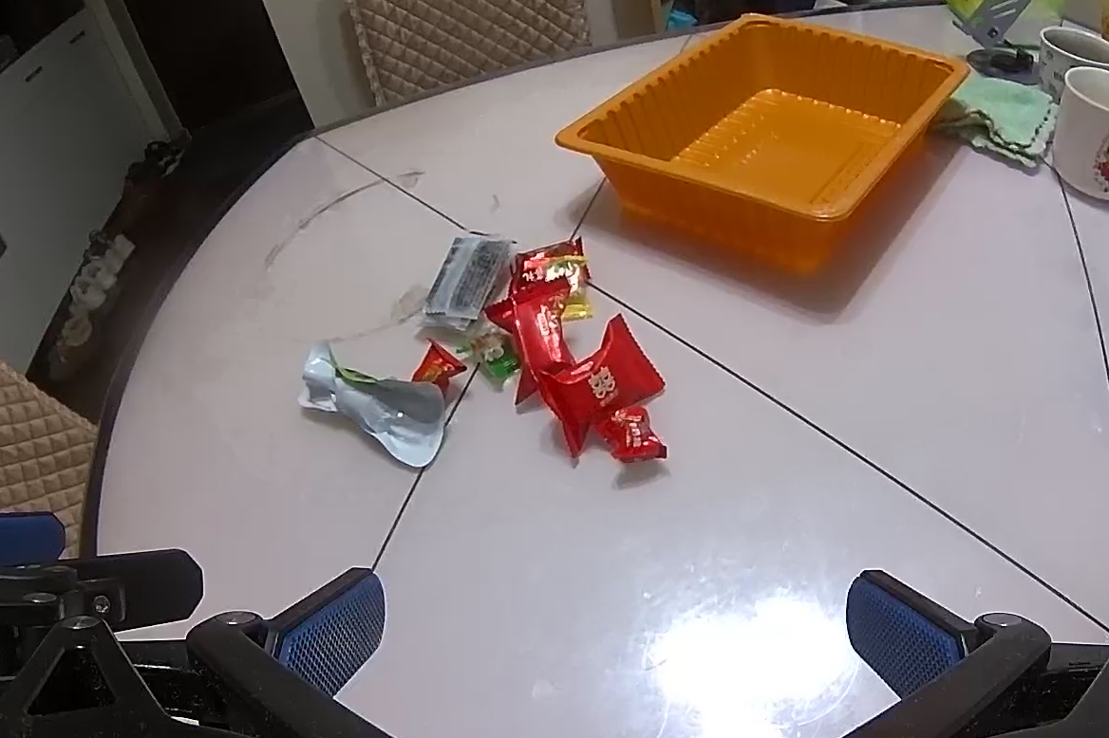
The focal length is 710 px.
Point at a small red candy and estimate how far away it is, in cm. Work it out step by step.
Pixel: (614, 377)
Edge pixels: (558, 417), (641, 351)
Size in pixels = sqrt((641 - 558)^2 + (417 - 351)^2) = 106 px
Real size: about 5.9 cm
Distance = focal length * real size / size in pixels = 710 * 5.9 / 106 = 39.5 cm
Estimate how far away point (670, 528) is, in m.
0.34
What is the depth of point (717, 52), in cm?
54.8
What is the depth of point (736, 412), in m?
0.38
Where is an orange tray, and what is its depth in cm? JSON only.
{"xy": [757, 141], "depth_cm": 54.3}
